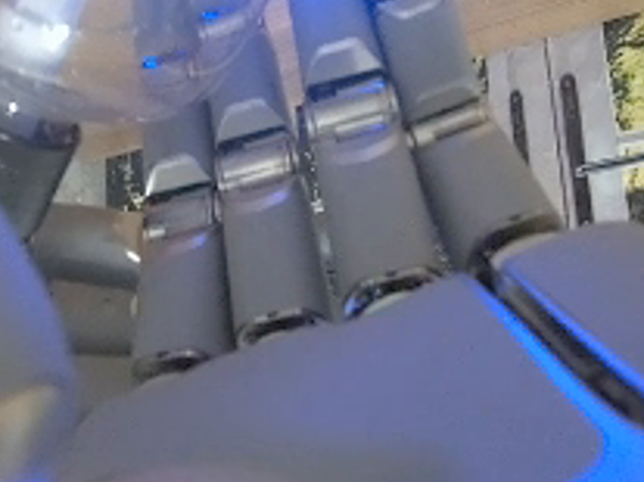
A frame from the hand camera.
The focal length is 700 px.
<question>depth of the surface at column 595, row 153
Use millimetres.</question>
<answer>589</answer>
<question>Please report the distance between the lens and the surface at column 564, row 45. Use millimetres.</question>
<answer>610</answer>
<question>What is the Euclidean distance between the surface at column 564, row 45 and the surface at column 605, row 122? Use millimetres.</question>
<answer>73</answer>
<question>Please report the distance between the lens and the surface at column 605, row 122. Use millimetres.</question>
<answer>586</answer>
